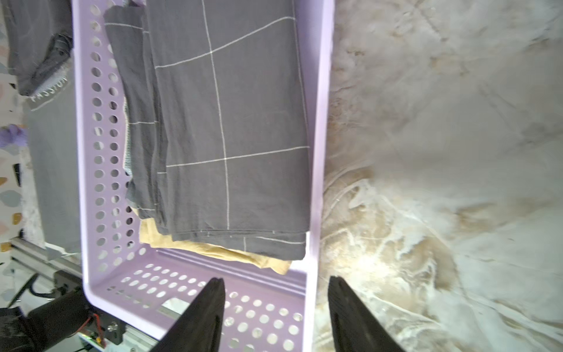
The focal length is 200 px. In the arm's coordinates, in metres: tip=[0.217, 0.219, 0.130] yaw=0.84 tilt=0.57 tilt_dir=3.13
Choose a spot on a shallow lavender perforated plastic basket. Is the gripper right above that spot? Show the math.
Shallow lavender perforated plastic basket: pixel (135, 276)
Going straight down, the gripper lands at: (323, 223)
Error right in the image ~ -0.211 m
Error up in the image ~ -0.071 m
Image right, in the arm's axes = (cos(yaw), sin(yaw)) = (cos(0.84), sin(0.84)) = (0.667, 0.745)
Image up, in the arm's axes = (-sin(yaw), cos(yaw)) = (-0.745, 0.667)
Move = error right * image right + error up * image up = -0.211 * (0.667, 0.745) + (-0.071) * (-0.745, 0.667) = (-0.088, -0.205) m
Target = tip + move = (0.217, 0.219) + (-0.088, -0.205) = (0.129, 0.014) m
Distance to move = sqrt((-0.088)**2 + (-0.205)**2) = 0.223 m
Lined up (within 0.02 m)? 0.223 >= 0.02, so no
